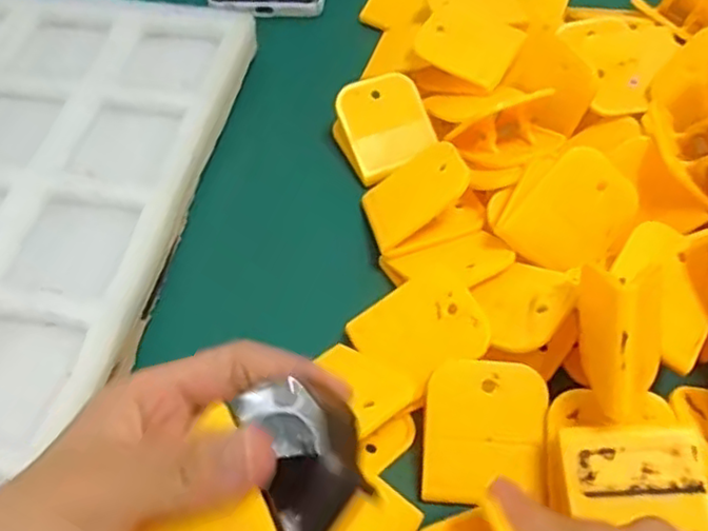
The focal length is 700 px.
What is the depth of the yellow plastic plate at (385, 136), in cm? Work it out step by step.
Opposite edges: (352, 82), (402, 165)
Physical span ≈ 5.3 cm
Apparent span = √((402 - 352)² + (165 - 82)²) = 97 px
Depth = focal length · physical span / apparent span = 700 · 5.3 / 97 = 38.2 cm
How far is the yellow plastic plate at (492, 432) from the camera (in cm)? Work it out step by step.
Opposite edges: (475, 360), (475, 504)
Physical span ≈ 5.7 cm
Apparent span = 504 - 360 = 144 px
Depth = focal length · physical span / apparent span = 700 · 5.7 / 144 = 27.7 cm
